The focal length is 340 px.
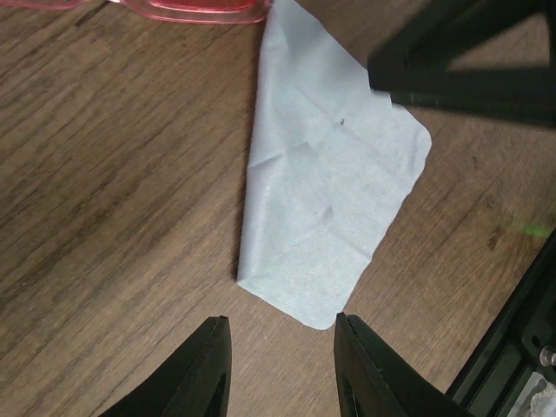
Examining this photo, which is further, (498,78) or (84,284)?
(84,284)

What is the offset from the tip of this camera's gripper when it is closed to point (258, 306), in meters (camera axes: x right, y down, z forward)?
(-0.013, 0.015, 0.084)

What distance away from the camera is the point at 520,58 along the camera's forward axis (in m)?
0.248

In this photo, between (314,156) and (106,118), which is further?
(314,156)

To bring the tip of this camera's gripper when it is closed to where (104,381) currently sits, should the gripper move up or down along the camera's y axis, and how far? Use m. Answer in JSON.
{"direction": "down", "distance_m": 0.043}

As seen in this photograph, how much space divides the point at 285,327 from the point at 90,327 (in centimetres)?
9.5

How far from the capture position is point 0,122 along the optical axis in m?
0.135

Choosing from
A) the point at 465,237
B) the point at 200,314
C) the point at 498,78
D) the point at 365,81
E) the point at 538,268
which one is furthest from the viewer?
the point at 538,268

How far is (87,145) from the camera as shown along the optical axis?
0.480 feet

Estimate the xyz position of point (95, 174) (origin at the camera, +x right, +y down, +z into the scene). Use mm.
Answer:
(-81, -16, 148)

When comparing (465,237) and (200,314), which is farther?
(465,237)

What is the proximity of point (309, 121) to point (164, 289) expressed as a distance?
11.4cm

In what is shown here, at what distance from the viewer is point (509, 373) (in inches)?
9.98

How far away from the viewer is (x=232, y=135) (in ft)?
0.556

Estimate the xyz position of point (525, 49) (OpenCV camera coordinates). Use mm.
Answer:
(180, -120, 249)

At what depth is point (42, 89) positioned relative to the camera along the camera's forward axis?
0.139m

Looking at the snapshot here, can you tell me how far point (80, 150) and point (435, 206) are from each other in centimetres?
20.3

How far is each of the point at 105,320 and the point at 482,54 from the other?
283 mm

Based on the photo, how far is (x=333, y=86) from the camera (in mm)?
188

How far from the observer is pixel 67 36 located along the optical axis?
5.56 inches

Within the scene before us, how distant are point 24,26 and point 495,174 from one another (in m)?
0.280

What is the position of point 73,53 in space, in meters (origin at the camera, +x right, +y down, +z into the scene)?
(-0.088, -0.067, 0.142)

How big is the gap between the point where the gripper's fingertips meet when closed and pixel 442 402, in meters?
0.050

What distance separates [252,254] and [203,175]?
46 mm

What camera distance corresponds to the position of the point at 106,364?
0.153 m

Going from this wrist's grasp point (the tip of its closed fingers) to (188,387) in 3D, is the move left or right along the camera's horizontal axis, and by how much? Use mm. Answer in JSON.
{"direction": "left", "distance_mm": 17}

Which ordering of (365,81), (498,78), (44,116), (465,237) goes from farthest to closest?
(465,237) → (365,81) → (44,116) → (498,78)
